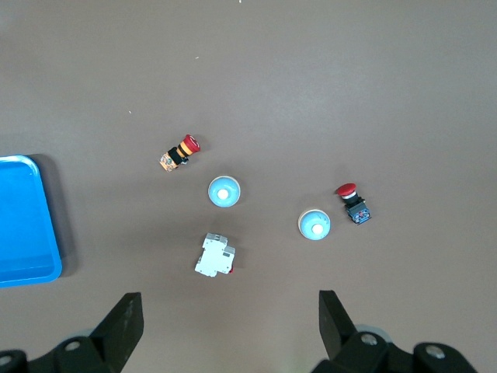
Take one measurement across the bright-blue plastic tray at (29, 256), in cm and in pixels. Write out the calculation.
Physical size ≈ 25.9 cm
Opposite edges: (31, 159), (31, 284)
Size in pixels = 284 - 159 = 125 px
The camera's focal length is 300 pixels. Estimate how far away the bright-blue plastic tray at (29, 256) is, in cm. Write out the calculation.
Depth = focal length · physical size / size in pixels = 300 · 25.9 / 125 = 62.2 cm
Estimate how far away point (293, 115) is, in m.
0.58
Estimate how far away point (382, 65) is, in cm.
56.5
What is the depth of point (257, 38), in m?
0.56
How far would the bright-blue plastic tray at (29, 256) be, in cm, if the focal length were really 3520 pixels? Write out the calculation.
Depth = focal length · physical size / size in pixels = 3520 · 25.9 / 125 = 729.3 cm
